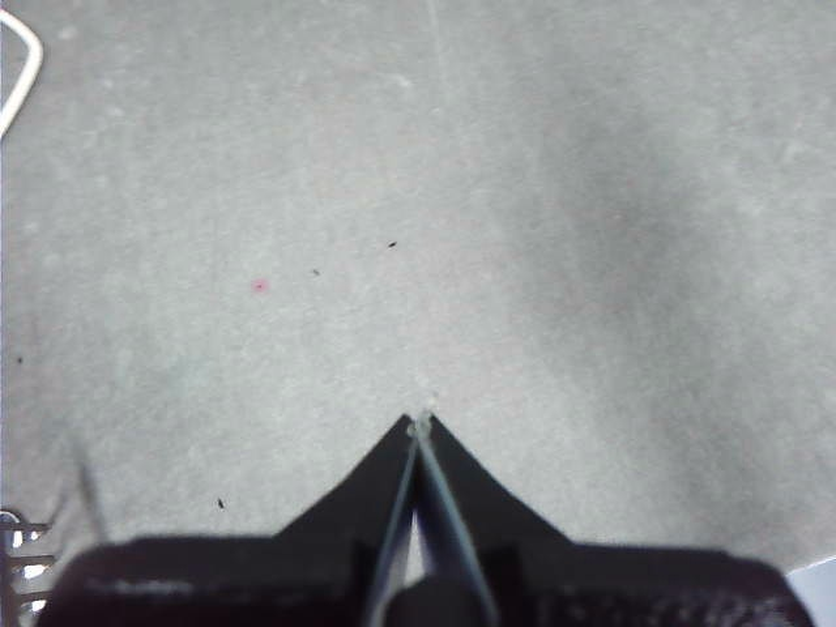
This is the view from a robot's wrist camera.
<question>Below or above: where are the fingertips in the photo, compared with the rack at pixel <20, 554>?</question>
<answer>Above</answer>
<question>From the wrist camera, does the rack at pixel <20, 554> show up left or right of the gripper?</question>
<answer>Left</answer>
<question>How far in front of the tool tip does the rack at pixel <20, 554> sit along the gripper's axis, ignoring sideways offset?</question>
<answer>Around 5.7in</answer>
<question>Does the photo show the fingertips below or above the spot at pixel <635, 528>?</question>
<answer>Above</answer>
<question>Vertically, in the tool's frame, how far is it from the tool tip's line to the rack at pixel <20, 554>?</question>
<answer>Down: 6.9in</answer>
